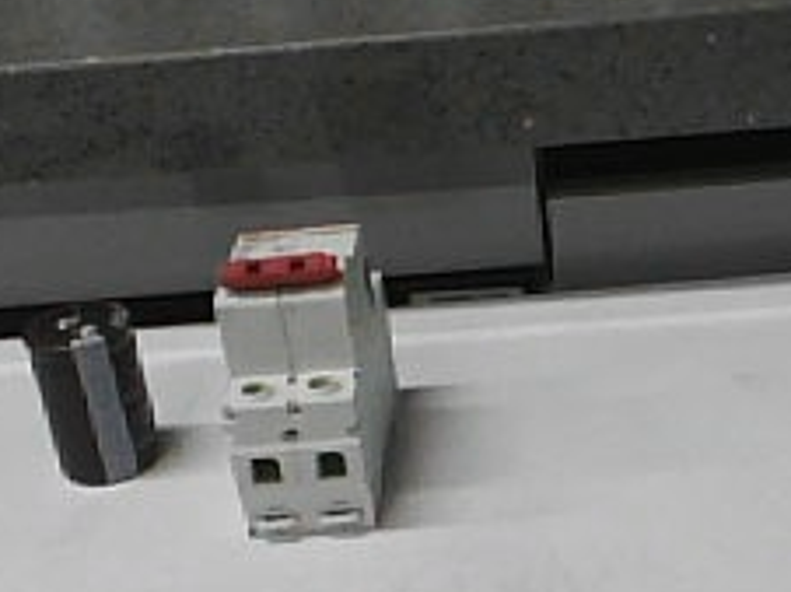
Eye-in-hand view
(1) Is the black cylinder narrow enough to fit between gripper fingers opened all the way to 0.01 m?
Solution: Nope
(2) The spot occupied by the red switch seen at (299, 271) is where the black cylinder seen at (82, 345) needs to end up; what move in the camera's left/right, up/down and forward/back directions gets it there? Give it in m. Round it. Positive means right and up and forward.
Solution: (0.06, 0.02, -0.03)
